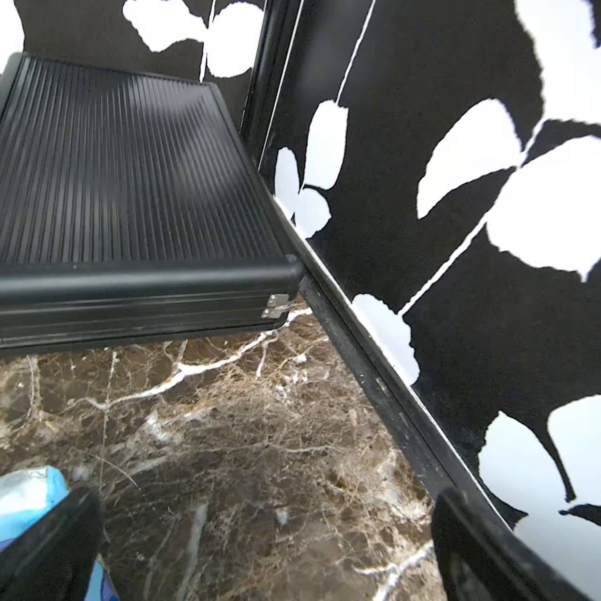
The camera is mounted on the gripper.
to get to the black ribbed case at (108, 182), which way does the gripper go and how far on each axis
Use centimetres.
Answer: Left 10.8 cm / up 5.7 cm / forward 18.1 cm
